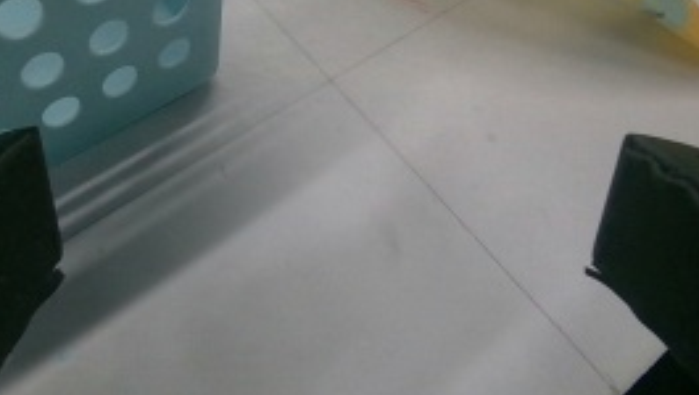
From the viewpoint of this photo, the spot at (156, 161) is 5.7 inches away.
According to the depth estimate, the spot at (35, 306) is 3.0 inches from the camera.
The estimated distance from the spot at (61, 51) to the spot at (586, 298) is 5.3 inches.
